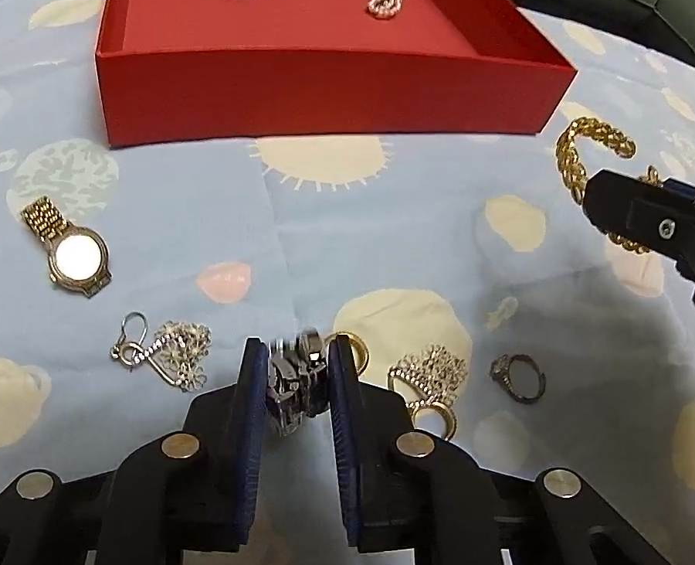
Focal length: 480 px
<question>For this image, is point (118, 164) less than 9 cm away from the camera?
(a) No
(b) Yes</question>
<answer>a</answer>
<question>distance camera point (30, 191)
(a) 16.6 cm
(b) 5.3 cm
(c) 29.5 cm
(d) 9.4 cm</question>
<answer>a</answer>
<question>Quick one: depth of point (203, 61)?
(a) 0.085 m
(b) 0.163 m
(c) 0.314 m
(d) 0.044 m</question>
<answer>b</answer>
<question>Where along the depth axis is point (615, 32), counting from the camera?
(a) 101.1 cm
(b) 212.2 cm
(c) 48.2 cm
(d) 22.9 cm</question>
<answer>a</answer>
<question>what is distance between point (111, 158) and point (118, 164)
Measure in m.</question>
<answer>0.005 m.</answer>
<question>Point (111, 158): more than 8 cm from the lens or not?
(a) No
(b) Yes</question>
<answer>b</answer>
